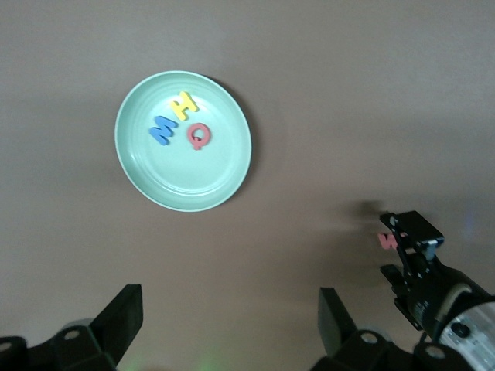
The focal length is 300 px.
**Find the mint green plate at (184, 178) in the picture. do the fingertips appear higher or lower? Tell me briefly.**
The fingertips are lower in the picture.

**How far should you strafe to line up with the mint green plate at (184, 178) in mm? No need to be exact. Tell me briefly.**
Roughly 90 millimetres to the left.

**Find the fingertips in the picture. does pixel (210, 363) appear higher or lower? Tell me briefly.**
Pixel (210, 363) is lower in the picture.

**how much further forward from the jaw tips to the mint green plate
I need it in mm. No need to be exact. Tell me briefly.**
About 300 millimetres.

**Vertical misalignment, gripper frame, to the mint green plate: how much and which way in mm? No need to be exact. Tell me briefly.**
52 millimetres up.

